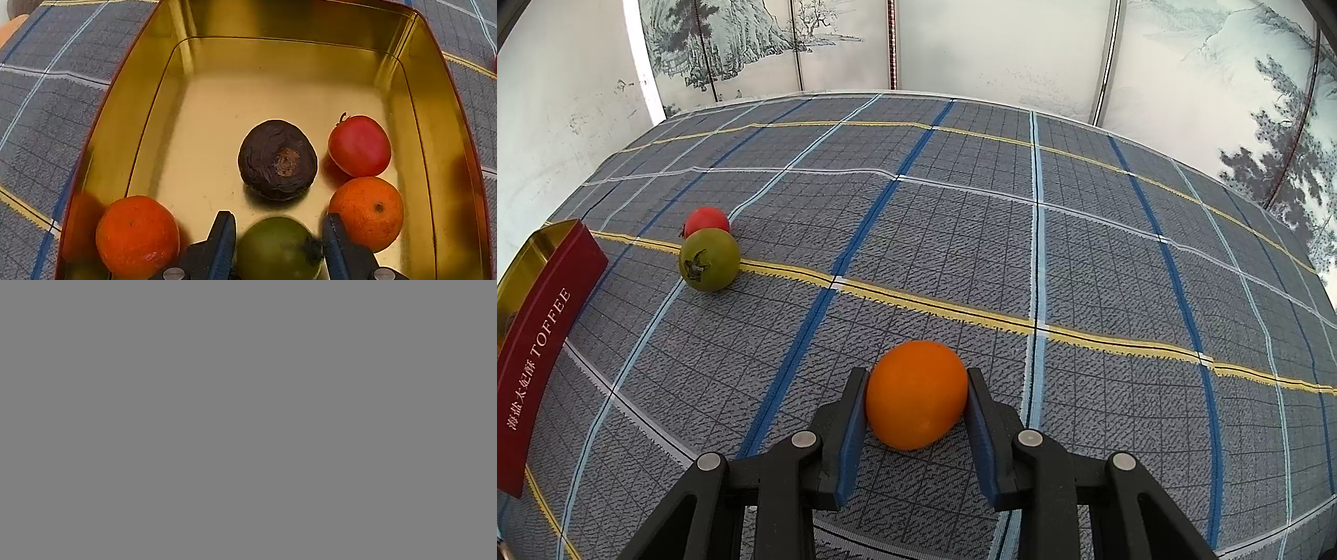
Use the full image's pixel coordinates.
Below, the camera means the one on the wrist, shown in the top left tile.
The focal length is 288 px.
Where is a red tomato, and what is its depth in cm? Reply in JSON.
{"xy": [359, 146], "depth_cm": 13.7}
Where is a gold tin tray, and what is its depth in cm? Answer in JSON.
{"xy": [294, 14], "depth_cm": 18.3}
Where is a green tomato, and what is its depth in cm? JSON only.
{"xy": [278, 257], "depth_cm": 10.5}
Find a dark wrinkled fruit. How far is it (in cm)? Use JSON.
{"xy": [278, 159], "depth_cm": 13.3}
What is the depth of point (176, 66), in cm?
19.0
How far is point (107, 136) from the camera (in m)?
0.122
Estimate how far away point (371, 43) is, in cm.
19.7
